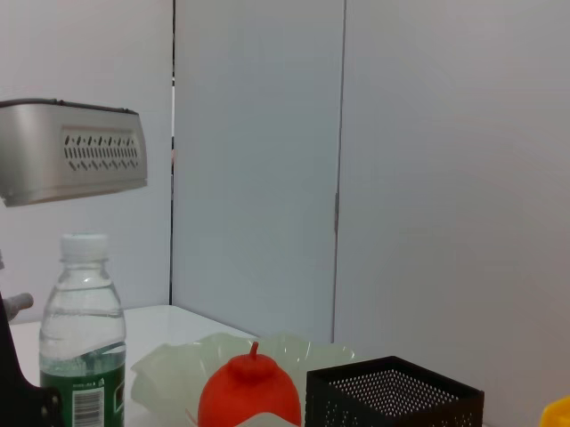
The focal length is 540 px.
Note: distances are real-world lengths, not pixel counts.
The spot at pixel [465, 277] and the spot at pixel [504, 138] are 13.7 cm apart.
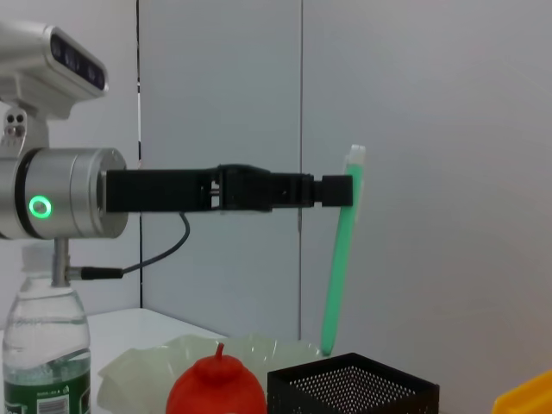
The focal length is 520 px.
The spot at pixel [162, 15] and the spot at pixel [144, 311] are 49.8 cm apart.
